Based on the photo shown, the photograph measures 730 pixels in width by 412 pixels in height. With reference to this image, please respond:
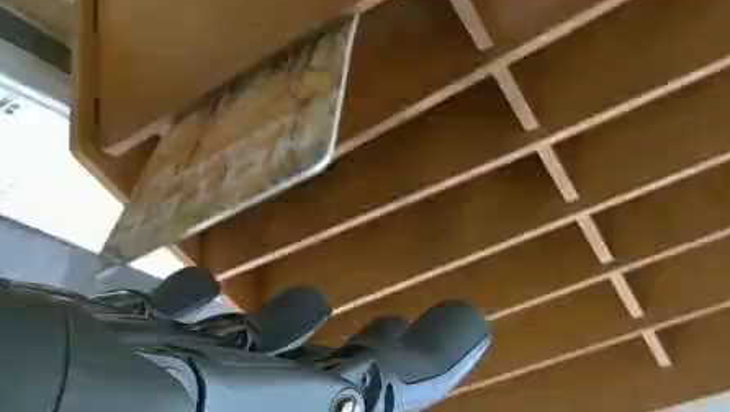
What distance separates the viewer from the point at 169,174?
0.470 ft

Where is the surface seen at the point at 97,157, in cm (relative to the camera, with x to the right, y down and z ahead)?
(-7.0, -1.2, 17.7)

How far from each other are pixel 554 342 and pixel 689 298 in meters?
0.040

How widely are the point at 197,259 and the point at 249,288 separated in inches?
0.90

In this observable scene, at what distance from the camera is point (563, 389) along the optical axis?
0.250m

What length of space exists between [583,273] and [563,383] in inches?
2.31

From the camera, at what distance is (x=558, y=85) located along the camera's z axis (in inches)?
6.98

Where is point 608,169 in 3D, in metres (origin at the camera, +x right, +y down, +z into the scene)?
(0.062, -0.010, 0.191)

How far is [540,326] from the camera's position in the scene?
0.232m

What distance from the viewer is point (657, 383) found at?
0.239 metres

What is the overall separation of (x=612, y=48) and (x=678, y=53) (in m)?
0.014

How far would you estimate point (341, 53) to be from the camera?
0.140 m

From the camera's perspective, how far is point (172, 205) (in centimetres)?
13.0

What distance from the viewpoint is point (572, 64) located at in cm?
17.8
